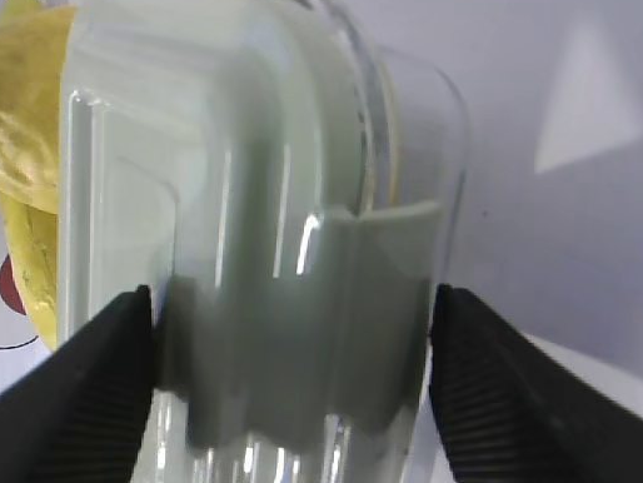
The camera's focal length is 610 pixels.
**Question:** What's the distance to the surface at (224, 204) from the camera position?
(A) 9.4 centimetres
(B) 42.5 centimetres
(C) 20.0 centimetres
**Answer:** (A) 9.4 centimetres

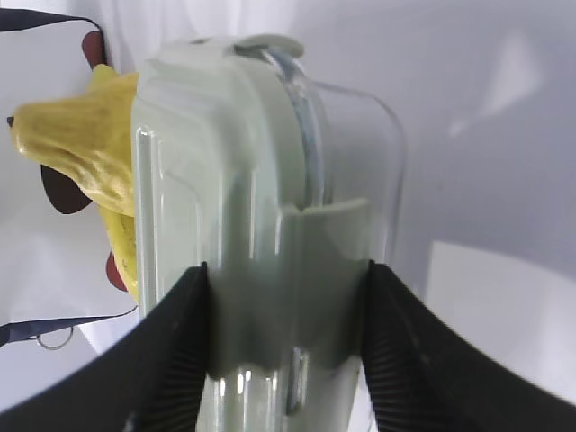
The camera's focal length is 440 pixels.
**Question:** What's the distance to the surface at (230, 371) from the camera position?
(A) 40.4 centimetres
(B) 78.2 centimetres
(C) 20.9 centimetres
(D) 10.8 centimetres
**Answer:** (D) 10.8 centimetres

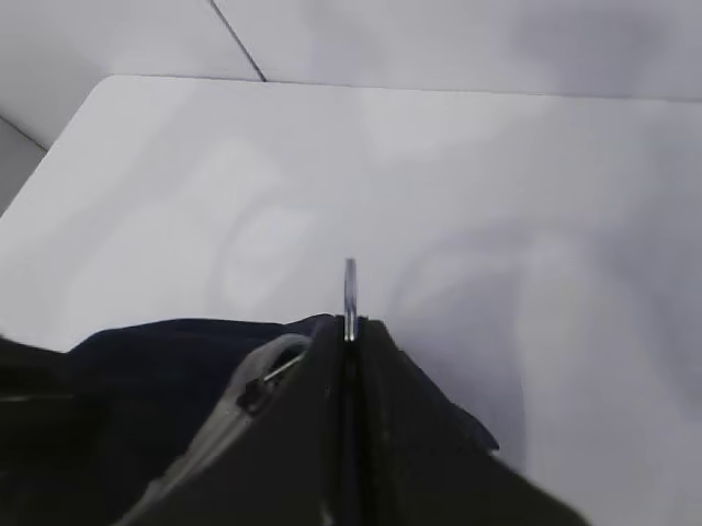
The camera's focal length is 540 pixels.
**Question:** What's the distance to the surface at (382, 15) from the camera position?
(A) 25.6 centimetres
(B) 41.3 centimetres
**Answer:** (B) 41.3 centimetres

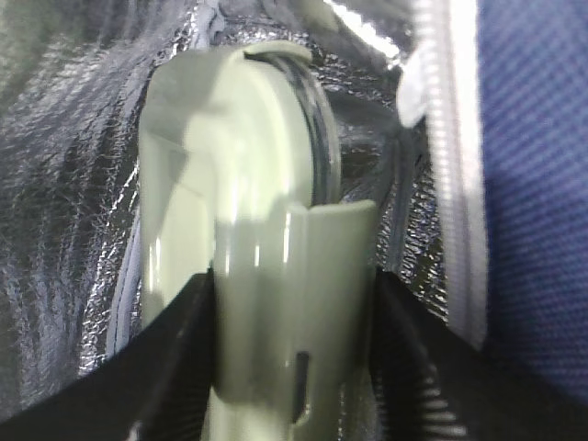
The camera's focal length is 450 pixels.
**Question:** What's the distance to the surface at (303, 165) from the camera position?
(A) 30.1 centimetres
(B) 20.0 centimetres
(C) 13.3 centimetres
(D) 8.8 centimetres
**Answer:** (D) 8.8 centimetres

